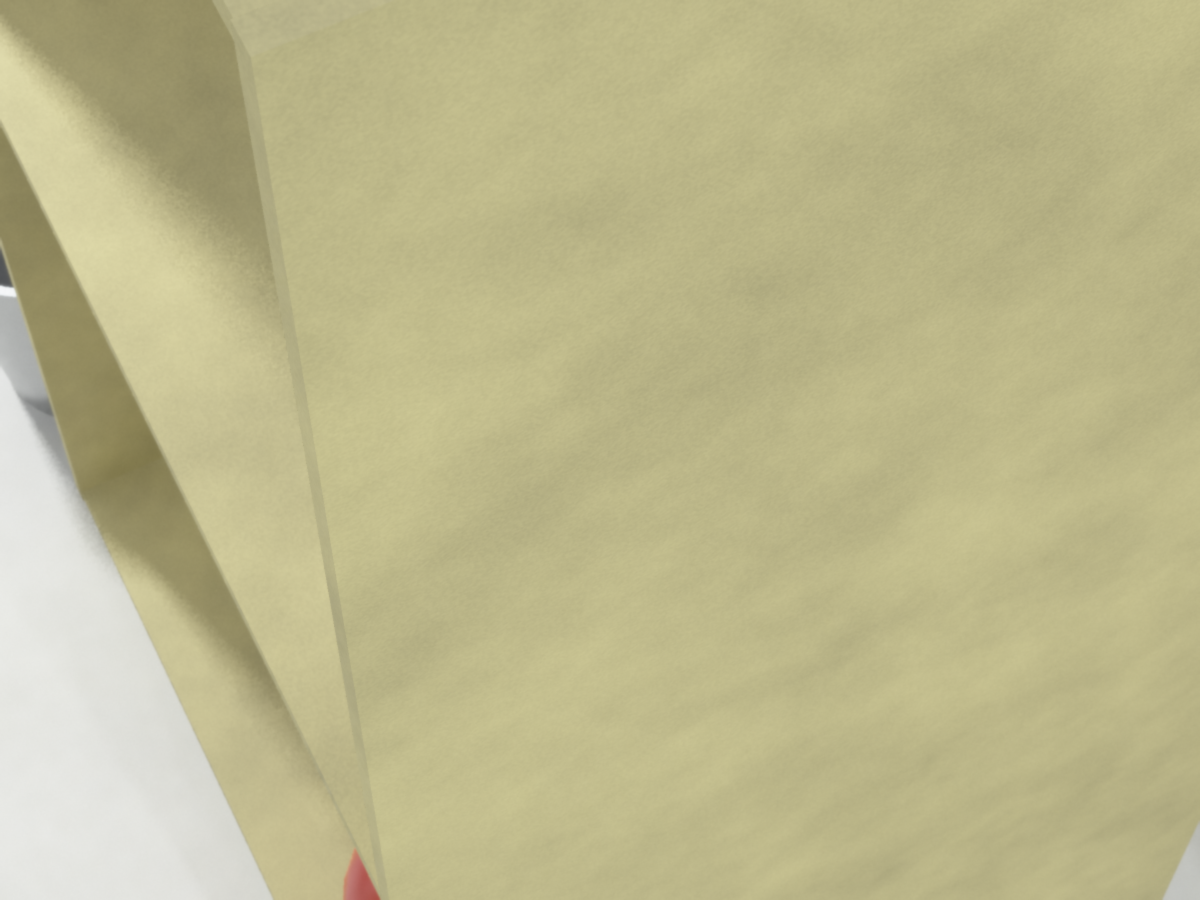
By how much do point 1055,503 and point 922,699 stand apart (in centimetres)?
8.1

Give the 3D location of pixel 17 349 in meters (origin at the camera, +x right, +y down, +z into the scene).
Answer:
(-0.198, -0.034, 1.042)

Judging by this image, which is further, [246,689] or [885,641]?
[246,689]

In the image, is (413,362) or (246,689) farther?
(246,689)

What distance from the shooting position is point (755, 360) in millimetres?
523

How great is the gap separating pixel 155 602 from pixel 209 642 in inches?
0.97

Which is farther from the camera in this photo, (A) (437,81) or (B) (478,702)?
(B) (478,702)

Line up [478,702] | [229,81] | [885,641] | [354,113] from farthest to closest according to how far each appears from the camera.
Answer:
[229,81] → [885,641] → [478,702] → [354,113]

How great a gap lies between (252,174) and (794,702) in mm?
199

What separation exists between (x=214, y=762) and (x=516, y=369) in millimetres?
566

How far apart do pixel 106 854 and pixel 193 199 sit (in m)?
0.33

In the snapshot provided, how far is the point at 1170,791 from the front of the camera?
34.41 inches

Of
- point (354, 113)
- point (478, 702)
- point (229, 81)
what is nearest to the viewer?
point (354, 113)

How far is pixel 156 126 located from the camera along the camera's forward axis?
2.511 ft

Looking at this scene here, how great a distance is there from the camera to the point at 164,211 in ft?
2.47

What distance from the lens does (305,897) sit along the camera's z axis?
3.296ft

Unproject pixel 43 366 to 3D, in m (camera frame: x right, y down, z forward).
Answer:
(-0.181, -0.027, 0.999)

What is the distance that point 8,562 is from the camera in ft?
3.51

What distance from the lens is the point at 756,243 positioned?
488 mm

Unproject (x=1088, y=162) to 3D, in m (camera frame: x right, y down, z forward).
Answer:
(0.083, -0.049, 0.520)

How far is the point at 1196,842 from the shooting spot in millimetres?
1022

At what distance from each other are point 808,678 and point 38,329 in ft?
1.31

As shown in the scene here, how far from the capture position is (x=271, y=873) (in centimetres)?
100.9
